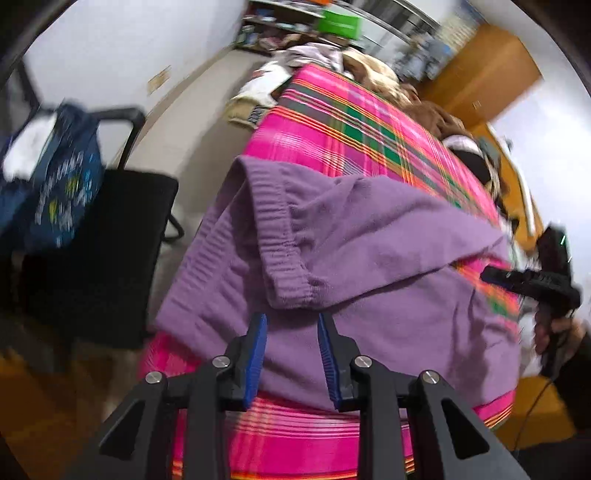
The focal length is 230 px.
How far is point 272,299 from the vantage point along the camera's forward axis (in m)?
0.161

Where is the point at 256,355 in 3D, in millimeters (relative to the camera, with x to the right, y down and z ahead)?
(-15, 40, 86)

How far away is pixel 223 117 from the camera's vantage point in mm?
661

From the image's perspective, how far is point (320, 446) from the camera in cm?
14.5

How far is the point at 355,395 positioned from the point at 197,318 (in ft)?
0.385

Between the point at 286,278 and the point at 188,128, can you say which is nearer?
the point at 286,278

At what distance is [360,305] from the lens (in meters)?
0.193

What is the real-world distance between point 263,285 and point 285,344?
0.048m

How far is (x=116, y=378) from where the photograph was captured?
1.829 feet

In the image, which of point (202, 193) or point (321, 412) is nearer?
point (321, 412)

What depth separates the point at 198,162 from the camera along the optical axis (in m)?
0.977

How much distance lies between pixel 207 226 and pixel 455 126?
1.459m

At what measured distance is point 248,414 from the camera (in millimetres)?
140

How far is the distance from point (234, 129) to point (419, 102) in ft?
3.645

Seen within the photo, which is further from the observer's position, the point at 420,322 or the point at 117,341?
the point at 117,341

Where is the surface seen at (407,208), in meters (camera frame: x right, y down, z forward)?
(0.140, -0.061, 0.249)

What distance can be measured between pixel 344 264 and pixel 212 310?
4.57 inches

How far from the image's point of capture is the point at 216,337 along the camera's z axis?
14.4 centimetres

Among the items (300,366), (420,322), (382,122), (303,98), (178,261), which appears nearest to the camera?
(300,366)

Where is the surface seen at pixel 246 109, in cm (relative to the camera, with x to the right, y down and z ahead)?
(-15.7, -49.7, 62.2)

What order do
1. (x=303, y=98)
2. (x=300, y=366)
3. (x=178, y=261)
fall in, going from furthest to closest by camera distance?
(x=178, y=261)
(x=303, y=98)
(x=300, y=366)

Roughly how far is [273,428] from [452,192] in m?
0.521

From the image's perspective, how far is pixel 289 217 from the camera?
0.589 ft
